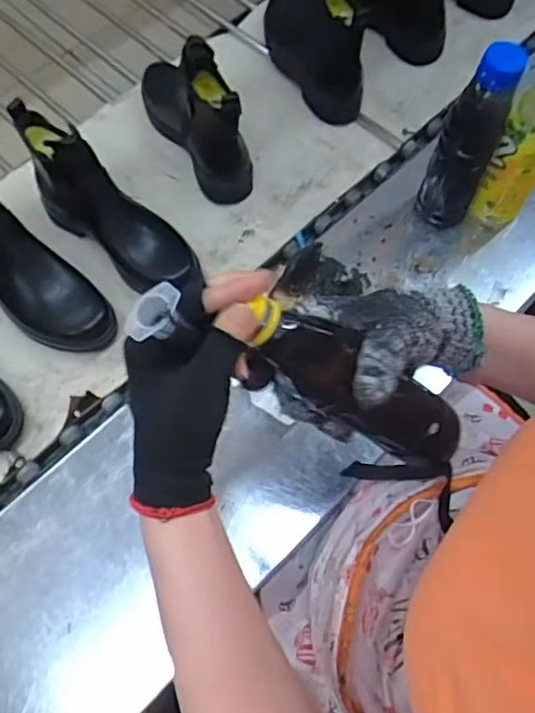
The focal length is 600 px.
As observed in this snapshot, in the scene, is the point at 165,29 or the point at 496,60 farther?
the point at 165,29

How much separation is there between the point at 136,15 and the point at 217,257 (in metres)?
0.454

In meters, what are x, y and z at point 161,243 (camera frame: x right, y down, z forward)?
(-0.123, -0.132, 0.695)

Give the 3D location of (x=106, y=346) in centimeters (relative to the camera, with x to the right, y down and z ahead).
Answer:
(-18.5, -1.2, 68.9)

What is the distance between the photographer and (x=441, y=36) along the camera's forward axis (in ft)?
2.839

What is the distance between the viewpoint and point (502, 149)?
63.7 cm

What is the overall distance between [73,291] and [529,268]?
526 millimetres

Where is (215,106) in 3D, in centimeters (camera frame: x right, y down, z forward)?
(-5.8, -27.7, 66.3)

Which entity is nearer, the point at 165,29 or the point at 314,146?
the point at 314,146

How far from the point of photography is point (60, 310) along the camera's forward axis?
0.657 metres

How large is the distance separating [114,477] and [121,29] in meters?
0.687

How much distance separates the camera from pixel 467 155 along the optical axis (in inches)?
24.62

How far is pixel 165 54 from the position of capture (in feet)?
2.940

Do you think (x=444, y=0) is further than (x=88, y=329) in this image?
Yes

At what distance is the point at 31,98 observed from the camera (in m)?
0.855

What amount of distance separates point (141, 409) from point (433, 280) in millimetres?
468

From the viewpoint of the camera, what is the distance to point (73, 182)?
25.85 inches

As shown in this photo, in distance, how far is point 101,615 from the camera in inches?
22.01

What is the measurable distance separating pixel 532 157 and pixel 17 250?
1.798 ft

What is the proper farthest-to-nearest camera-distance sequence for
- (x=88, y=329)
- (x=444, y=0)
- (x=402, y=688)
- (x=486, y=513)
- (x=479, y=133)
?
(x=444, y=0), (x=88, y=329), (x=479, y=133), (x=402, y=688), (x=486, y=513)

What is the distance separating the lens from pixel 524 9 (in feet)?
3.001

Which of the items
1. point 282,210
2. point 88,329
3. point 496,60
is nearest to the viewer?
point 496,60

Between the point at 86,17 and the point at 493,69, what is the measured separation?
65.9 centimetres
